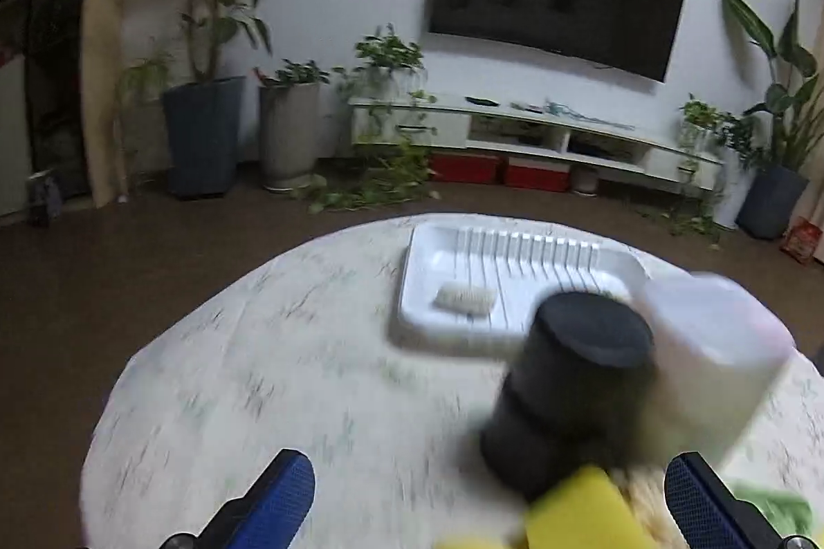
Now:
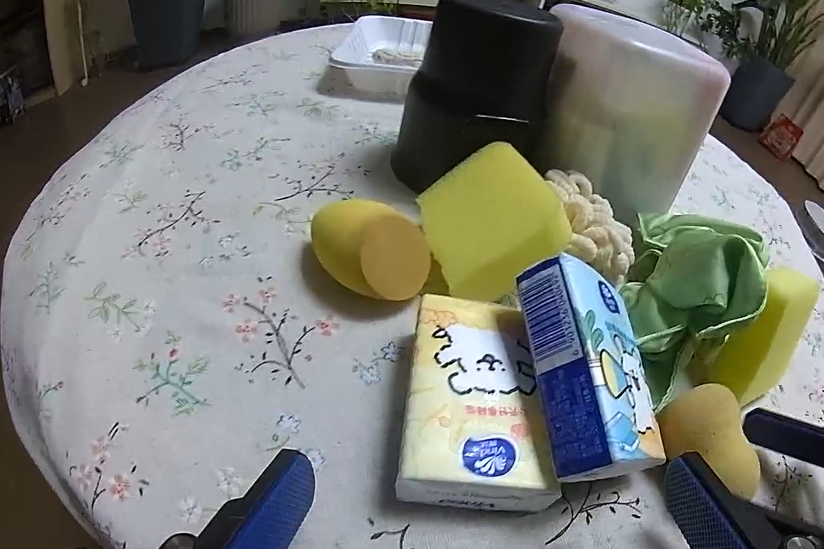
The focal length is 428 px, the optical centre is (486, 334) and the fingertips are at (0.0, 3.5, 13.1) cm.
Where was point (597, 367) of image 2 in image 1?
out of view
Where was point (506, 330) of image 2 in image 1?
out of view
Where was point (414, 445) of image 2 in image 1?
out of view
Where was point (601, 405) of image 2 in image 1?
out of view
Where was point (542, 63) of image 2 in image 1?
[631, 389]
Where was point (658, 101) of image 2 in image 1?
[730, 396]
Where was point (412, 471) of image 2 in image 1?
out of view
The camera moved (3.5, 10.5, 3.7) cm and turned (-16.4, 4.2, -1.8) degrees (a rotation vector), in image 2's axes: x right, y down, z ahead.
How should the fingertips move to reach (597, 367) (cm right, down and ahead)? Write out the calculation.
In image 1: out of view, so can't triangulate
Depth by eye ≈ 12.5 cm
Right of the camera = (x − centre x) × depth ÷ focal length = (597 − 486) × 12.5 ÷ 428 = 3.2 cm
Down from the camera = (y − centre y) × depth ÷ focal length = (367 − 334) × 12.5 ÷ 428 = 1.0 cm
From the fingertips = (right, down, depth) − fingertips = (3.2, 1.0, 12.5) − (0.0, 3.5, 13.1) = (3.2, -2.5, -0.6) cm
Between the fingers? no
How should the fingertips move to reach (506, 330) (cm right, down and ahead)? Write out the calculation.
In image 1: out of view, so can't triangulate
Depth by eye ≈ 16.0 cm
Right of the camera = (x − centre x) × depth ÷ focal length = (506 − 486) × 16.0 ÷ 428 = 0.7 cm
Down from the camera = (y − centre y) × depth ÷ focal length = (330 − 334) × 16.0 ÷ 428 = -0.1 cm
From the fingertips = (right, down, depth) − fingertips = (0.7, -0.1, 16.0) − (0.0, 3.5, 13.1) = (0.7, -3.6, 2.9) cm
Between the fingers? no
